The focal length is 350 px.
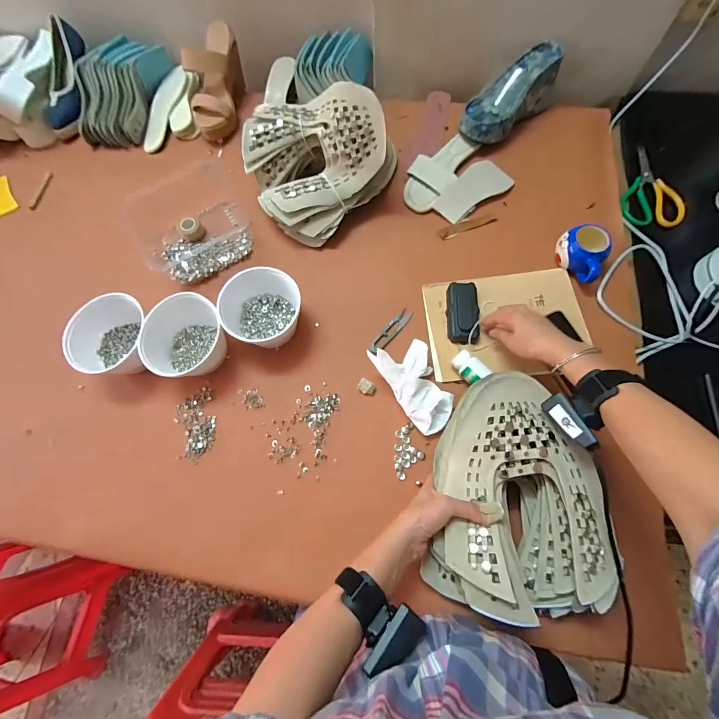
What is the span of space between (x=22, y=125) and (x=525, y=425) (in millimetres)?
1149

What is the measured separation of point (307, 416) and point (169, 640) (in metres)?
1.18

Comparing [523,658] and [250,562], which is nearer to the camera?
[523,658]

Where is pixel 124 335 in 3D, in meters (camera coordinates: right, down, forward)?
(-0.411, -0.042, 0.605)

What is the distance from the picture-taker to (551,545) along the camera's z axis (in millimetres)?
426

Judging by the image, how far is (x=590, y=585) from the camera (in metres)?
0.39

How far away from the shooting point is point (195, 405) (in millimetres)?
570

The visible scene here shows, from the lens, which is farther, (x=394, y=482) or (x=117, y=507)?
(x=117, y=507)

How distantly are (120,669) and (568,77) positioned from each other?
2.14 meters

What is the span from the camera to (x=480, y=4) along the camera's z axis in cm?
82.7

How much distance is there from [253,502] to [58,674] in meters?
1.09

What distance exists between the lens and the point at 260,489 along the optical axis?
521mm

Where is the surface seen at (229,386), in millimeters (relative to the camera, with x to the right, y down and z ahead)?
(-217, 45, 580)

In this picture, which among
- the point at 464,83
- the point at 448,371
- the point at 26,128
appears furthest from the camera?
the point at 464,83

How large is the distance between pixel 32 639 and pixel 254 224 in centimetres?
157.4

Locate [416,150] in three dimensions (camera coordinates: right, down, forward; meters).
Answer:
(0.126, -0.462, 0.769)

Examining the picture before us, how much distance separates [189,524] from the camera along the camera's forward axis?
0.50 meters

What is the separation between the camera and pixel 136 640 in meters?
1.16

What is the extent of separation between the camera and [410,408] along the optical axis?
0.53 meters

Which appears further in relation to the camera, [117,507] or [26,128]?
[26,128]

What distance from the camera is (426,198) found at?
696mm

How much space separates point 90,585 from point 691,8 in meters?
2.07

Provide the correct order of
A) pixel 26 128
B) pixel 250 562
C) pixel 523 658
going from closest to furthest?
pixel 523 658
pixel 250 562
pixel 26 128
